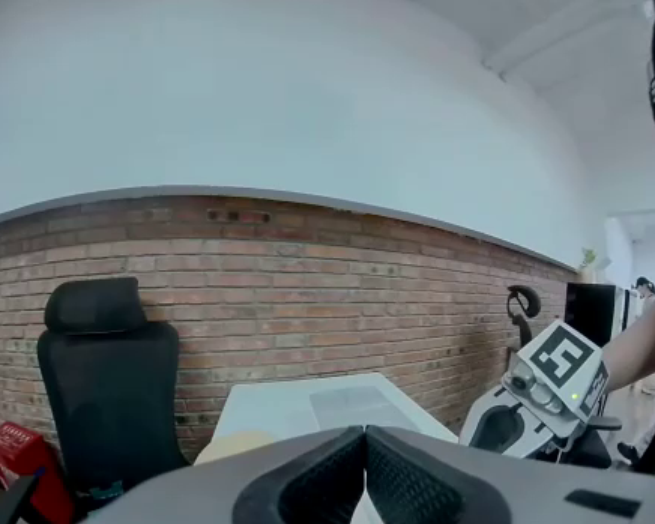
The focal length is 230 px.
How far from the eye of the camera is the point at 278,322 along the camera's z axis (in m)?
0.855

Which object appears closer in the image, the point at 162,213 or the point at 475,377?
the point at 162,213

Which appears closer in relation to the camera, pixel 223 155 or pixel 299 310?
pixel 223 155

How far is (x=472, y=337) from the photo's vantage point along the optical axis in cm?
113.0

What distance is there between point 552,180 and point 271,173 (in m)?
2.129

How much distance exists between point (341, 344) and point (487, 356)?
1048mm

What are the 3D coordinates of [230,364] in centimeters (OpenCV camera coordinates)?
(-38.2, 37.4, 78.8)

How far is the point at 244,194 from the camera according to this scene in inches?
31.11

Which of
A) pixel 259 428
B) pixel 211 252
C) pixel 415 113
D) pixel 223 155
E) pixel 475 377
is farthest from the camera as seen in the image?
pixel 475 377

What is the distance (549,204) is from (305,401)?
6.981 feet

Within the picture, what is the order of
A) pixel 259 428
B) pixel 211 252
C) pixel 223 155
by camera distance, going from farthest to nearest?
1. pixel 211 252
2. pixel 223 155
3. pixel 259 428

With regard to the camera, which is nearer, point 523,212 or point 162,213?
point 162,213

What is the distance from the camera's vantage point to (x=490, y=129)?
45.32 inches

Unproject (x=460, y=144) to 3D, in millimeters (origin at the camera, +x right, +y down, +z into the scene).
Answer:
(665, -650, 1048)

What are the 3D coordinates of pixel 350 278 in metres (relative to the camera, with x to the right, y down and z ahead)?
(0.097, 0.068, 0.950)

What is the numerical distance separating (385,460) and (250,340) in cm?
84.5

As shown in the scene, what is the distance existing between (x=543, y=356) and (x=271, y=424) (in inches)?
25.68

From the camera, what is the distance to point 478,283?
46.32 inches

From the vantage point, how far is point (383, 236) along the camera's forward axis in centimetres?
101.2

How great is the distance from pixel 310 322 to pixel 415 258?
0.583 metres

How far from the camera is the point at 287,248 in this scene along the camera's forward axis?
35.22 inches

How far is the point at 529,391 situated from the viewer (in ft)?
0.515

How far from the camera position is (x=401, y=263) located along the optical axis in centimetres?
102.6
